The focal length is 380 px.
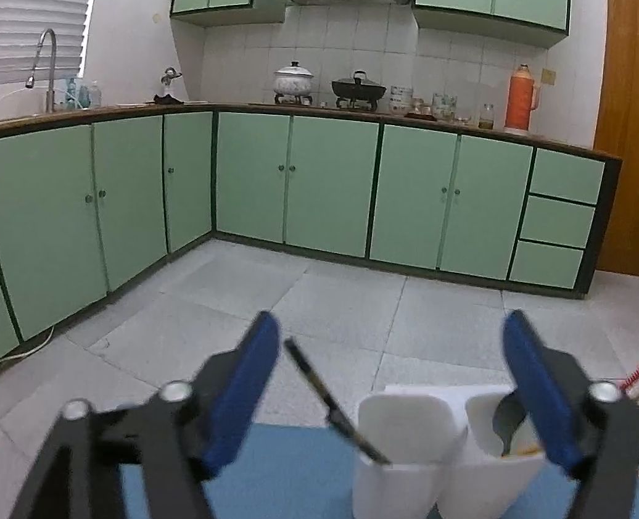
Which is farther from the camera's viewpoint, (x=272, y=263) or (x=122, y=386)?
(x=272, y=263)

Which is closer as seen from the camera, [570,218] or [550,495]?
[550,495]

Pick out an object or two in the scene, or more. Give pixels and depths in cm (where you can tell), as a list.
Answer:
- brown countertop [242, 108]: 189.3 cm
- curved steel tap [50, 98]
- stove [358, 104]

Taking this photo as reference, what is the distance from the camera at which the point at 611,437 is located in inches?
2.32

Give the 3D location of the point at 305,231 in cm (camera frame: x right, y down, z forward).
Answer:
(-7.8, -15.0, 203.1)

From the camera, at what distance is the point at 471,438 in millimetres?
227

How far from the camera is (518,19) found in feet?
4.408

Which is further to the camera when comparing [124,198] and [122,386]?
[124,198]

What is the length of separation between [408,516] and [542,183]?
1685 millimetres

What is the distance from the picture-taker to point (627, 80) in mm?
1540

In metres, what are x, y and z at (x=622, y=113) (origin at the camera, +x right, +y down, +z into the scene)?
(1.820, -0.871, 1.634)

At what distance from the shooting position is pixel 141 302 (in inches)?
59.69

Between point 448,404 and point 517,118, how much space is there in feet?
5.467

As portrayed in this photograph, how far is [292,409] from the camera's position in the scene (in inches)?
41.89

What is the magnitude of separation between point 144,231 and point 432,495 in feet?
5.475

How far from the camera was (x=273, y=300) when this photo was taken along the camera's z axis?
1.637m

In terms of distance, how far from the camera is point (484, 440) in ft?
0.861

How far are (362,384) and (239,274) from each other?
907 mm
